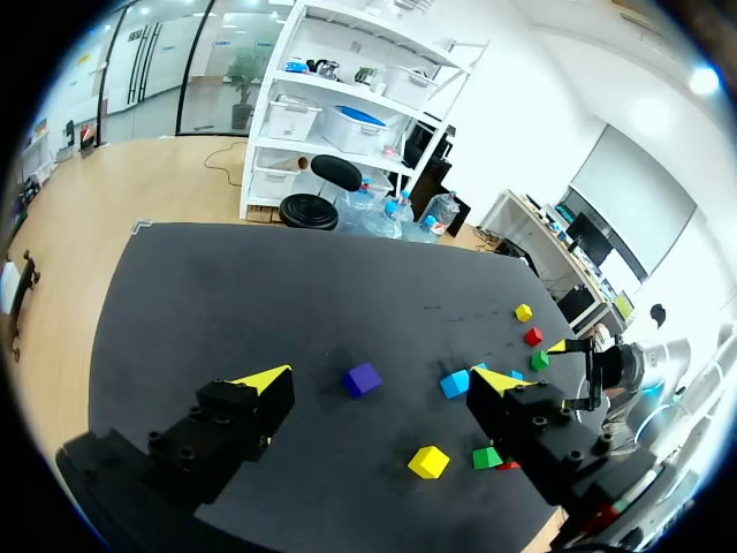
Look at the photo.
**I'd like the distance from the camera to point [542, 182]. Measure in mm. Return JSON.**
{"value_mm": 2530}

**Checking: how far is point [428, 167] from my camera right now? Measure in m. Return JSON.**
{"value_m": 1.756}

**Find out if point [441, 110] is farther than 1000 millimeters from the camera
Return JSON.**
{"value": true}

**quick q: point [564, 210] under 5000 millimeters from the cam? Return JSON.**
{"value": true}

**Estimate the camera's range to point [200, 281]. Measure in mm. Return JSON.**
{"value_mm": 268}

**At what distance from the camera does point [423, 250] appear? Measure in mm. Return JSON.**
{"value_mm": 551}

